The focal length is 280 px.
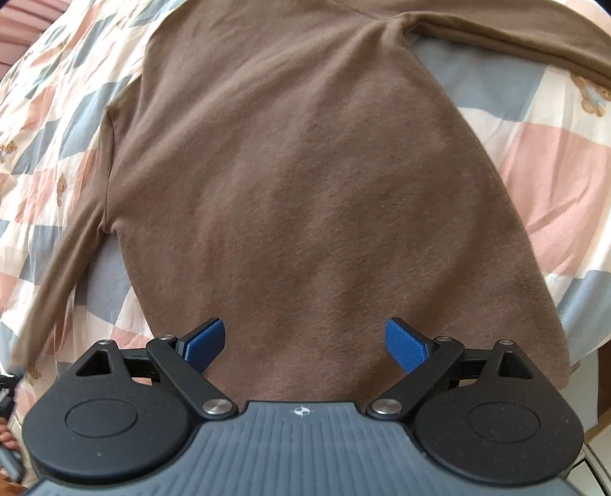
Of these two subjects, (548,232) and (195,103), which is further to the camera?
(195,103)

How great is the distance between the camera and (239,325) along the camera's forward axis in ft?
0.805

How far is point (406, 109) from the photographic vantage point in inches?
7.15

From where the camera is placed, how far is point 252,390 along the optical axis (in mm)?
246

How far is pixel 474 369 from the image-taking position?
8.0 cm

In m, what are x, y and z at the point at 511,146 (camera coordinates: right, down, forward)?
(0.168, -0.093, 0.171)

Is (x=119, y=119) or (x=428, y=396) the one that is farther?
(x=119, y=119)

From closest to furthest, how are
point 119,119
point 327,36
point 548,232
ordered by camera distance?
1. point 548,232
2. point 327,36
3. point 119,119

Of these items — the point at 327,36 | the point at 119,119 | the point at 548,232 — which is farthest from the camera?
the point at 119,119

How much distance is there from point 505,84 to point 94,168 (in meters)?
0.516

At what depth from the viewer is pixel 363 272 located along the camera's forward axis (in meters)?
0.203

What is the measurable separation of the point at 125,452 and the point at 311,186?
19.9 centimetres

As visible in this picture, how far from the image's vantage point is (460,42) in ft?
0.560

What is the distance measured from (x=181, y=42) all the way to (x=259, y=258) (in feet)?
1.029

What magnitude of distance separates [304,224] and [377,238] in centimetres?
5.5

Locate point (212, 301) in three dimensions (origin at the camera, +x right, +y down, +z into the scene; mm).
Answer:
(-84, 37, 252)

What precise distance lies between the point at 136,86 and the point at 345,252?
372 millimetres

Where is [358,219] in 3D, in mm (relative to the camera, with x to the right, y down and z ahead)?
(39, -30, 200)

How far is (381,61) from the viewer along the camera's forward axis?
0.184 metres

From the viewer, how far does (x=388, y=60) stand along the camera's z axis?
181 millimetres

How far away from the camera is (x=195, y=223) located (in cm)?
25.3
